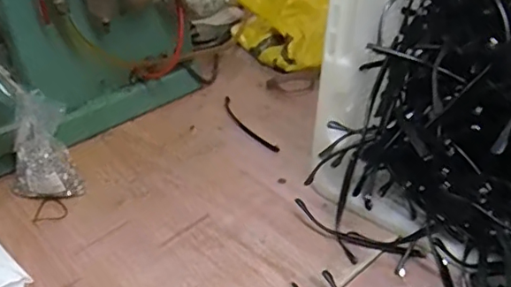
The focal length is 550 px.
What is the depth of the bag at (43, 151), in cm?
58.9
